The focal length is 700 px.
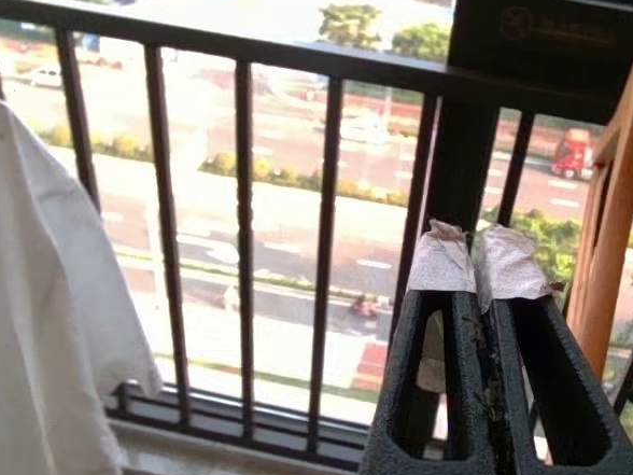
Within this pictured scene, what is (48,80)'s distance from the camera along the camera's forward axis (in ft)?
3.671

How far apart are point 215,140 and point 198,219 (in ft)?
0.512

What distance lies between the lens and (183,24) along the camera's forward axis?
97.6cm

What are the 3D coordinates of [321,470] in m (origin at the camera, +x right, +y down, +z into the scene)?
(0.012, 0.451, 1.338)

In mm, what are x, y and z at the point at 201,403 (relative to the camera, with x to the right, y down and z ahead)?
(-223, 331, 1414)

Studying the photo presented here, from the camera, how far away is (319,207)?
1.087 metres

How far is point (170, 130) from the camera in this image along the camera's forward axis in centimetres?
109.2

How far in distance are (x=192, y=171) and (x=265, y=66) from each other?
228 millimetres

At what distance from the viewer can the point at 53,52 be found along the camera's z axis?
1.090m

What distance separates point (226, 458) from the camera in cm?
136.8

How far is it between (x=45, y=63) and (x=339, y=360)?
669 millimetres

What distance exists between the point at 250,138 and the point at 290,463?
0.651 metres

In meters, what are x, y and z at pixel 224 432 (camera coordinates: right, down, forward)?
(-0.177, 0.386, 1.393)

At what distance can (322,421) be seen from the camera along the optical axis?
1.347 metres

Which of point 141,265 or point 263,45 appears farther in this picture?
point 141,265

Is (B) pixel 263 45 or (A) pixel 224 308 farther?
(A) pixel 224 308

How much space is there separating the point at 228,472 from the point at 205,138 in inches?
25.81

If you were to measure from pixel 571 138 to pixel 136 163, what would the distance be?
2.187 feet

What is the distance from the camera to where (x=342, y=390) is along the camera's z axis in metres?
1.311

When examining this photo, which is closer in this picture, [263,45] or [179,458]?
[263,45]

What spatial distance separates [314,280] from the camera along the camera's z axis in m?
1.177
